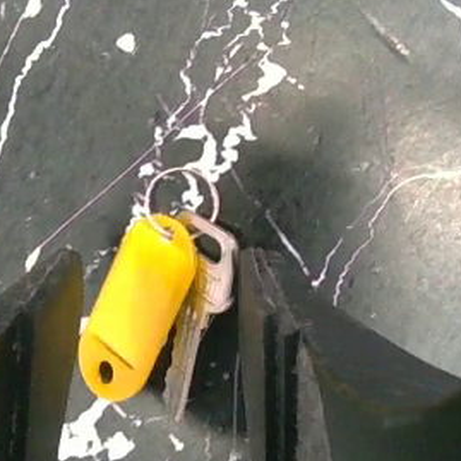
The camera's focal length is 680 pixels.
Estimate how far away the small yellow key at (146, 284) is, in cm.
17.4
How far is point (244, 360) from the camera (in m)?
0.163
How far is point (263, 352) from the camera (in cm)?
12.7
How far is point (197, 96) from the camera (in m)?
0.166
